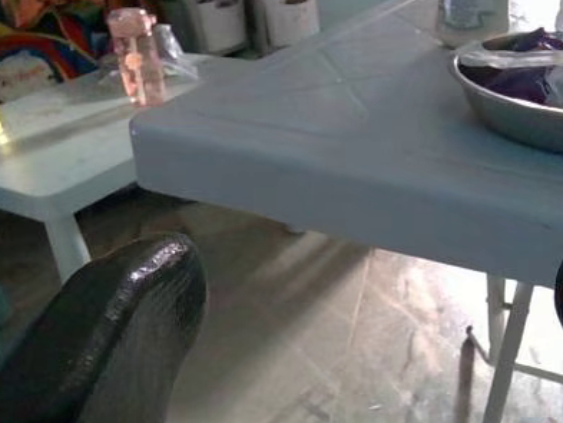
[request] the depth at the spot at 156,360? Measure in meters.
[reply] 0.08 m
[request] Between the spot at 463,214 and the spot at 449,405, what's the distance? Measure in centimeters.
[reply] 87 cm
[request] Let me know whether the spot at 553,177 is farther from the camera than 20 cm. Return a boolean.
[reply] true
